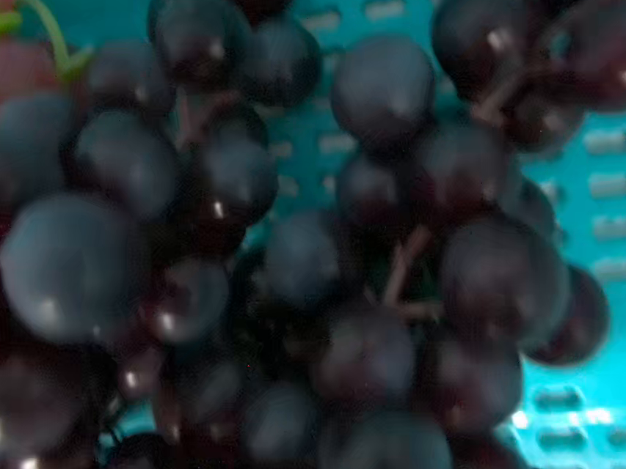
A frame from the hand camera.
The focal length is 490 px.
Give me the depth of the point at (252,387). 10.0 cm
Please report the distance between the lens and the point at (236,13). 9.9 cm
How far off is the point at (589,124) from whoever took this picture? 11.0 cm
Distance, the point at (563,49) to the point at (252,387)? 8.3 cm
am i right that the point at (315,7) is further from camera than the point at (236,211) Yes
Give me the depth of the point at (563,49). 8.5 cm
